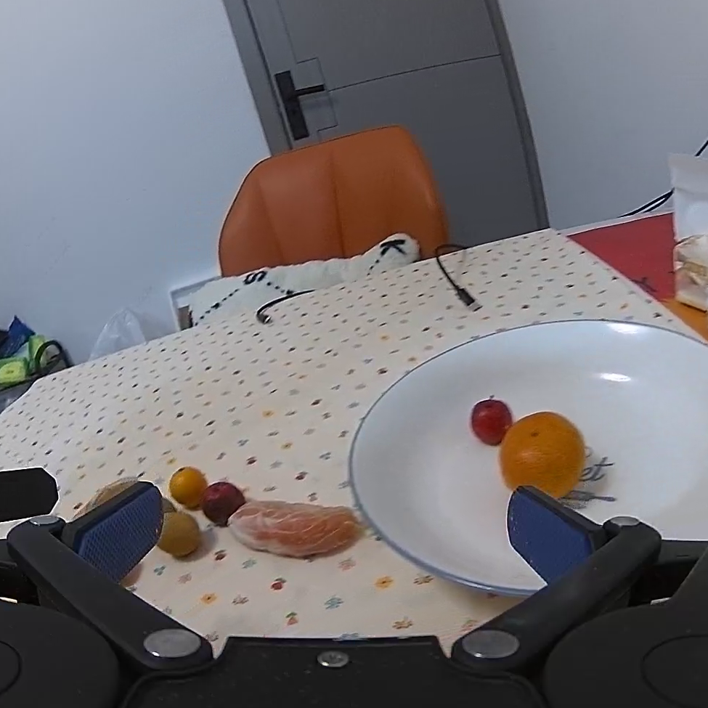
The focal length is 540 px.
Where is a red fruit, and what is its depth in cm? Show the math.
Position in the image: (492, 417)
Endpoints: (479, 439), (501, 400)
Size in the image = sqrt((501 - 479)**2 + (439 - 400)**2) = 45 px
Physical size ~ 2.4 cm
Distance from the camera = focal length * physical size / size in the image = 540 * 2.4 / 45 = 28.8 cm
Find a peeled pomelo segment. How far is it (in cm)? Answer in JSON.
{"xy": [282, 529], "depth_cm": 25.7}
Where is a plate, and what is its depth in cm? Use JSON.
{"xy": [670, 417], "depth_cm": 24.2}
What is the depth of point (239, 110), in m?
1.642
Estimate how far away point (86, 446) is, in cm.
44.5
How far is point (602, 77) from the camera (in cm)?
108.8
